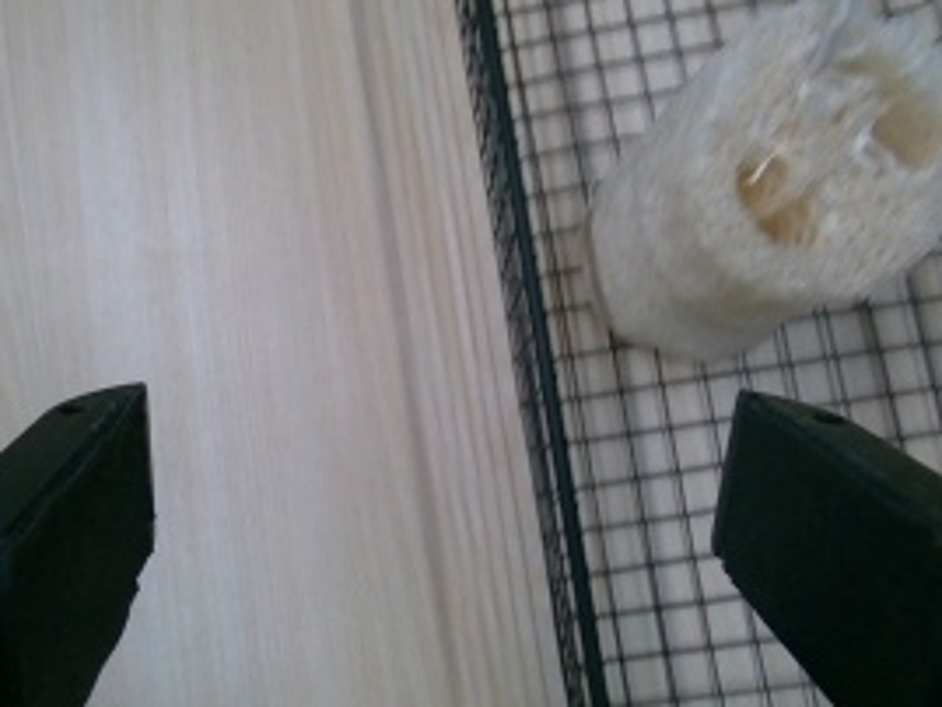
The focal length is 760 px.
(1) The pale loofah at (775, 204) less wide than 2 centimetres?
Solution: no
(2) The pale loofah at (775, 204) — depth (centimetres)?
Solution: 15.9 centimetres
